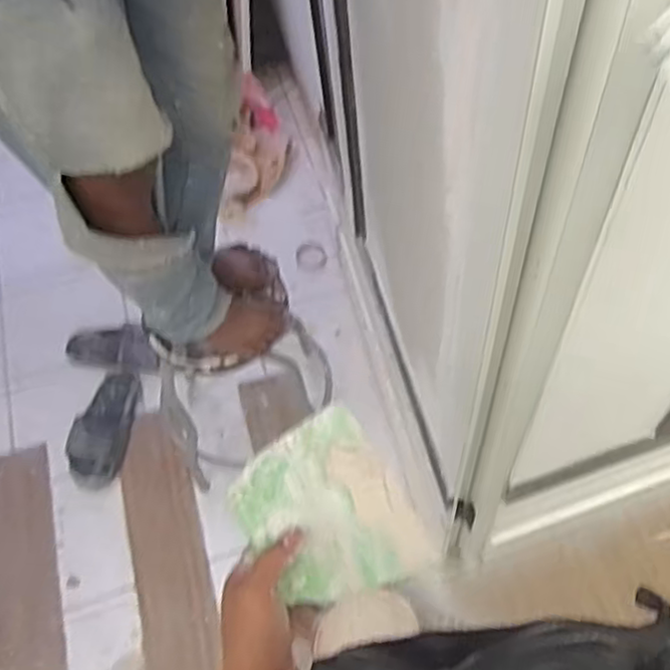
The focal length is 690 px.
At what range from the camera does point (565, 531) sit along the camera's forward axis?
150.3cm

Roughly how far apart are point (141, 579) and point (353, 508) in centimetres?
118.2

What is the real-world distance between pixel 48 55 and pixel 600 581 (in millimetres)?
1454

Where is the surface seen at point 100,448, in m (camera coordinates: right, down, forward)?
(-0.544, 0.275, 1.748)

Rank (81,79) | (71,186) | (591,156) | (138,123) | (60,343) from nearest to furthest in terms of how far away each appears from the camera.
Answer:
(591,156), (81,79), (138,123), (71,186), (60,343)

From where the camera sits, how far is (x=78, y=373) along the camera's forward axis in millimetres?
1914

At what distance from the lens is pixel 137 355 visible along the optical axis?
6.009 ft

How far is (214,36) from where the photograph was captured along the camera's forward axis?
2.766ft

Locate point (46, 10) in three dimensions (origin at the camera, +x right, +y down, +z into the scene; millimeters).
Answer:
(-224, -257, 604)

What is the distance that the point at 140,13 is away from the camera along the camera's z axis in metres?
0.77

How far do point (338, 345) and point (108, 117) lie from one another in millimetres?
1186

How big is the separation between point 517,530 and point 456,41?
3.311 ft

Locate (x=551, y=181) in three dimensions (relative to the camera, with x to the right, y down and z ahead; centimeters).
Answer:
(17.5, -12.3, 53.8)

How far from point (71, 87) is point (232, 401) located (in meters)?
1.22

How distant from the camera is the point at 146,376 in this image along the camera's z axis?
181.6cm

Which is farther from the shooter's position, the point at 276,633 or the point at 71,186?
the point at 71,186

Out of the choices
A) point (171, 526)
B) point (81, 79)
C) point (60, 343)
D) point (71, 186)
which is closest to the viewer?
point (81, 79)

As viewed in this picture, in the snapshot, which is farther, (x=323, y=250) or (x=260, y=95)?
(x=260, y=95)

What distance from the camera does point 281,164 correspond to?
214.2cm

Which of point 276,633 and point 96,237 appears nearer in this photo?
point 276,633

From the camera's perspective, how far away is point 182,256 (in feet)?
3.39

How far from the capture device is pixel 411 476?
1.49 meters

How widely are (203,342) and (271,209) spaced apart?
979mm
